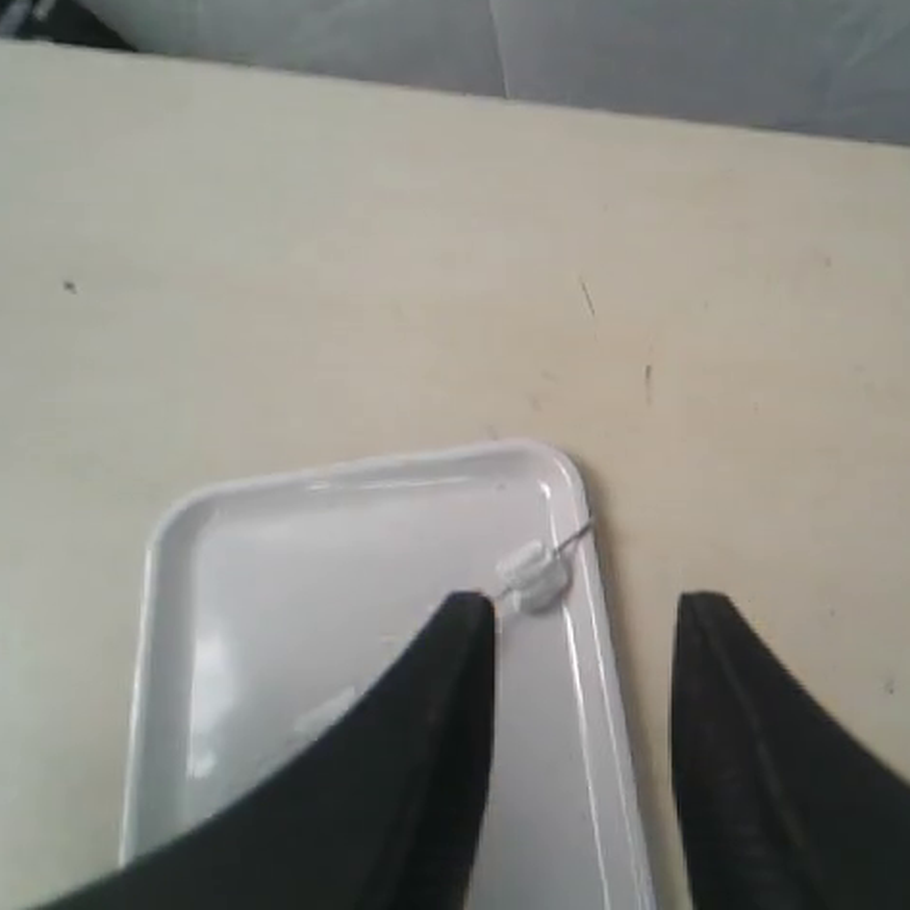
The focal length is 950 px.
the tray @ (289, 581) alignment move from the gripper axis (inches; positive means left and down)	[5.2, 5.9]
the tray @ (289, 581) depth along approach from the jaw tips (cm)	27.3
